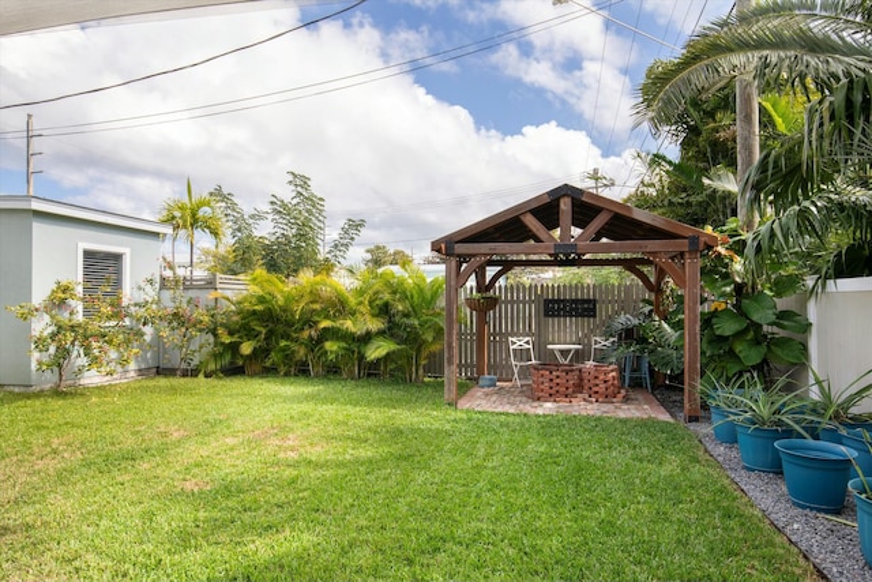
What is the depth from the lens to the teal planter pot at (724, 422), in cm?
498.0
